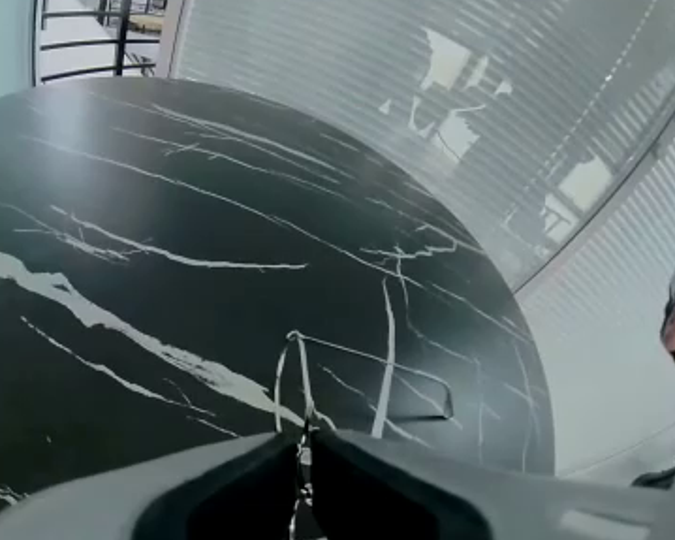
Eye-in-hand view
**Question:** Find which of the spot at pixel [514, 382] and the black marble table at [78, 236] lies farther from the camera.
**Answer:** The spot at pixel [514, 382] is further.

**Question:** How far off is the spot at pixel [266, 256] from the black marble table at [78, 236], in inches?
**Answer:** It comes to 5.5 inches.

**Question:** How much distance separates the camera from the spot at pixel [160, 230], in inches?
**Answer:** 7.4 inches, roughly.

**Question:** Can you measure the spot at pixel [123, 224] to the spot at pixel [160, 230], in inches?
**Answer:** approx 1.1 inches

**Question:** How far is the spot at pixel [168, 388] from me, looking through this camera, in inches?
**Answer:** Approximately 4.7 inches.

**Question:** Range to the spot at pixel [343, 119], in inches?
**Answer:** The camera is 24.2 inches from the spot at pixel [343, 119].

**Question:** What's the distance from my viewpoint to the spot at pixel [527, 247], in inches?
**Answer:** 25.7 inches from the camera.

